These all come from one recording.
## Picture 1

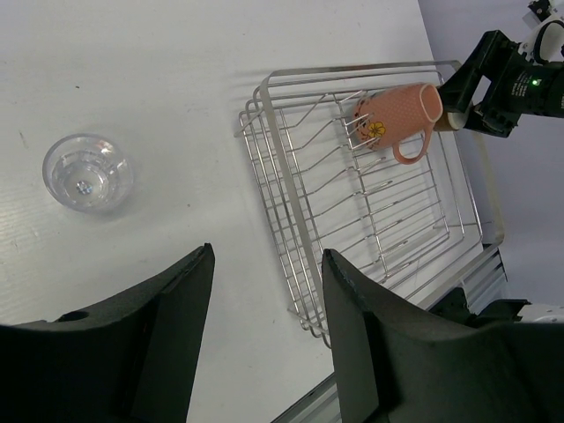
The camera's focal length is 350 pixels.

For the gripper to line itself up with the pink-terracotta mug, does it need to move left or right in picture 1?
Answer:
right
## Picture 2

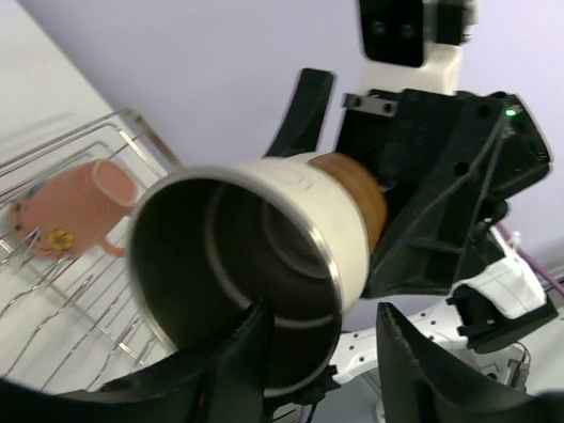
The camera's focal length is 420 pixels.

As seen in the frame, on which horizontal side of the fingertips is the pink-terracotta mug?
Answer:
left
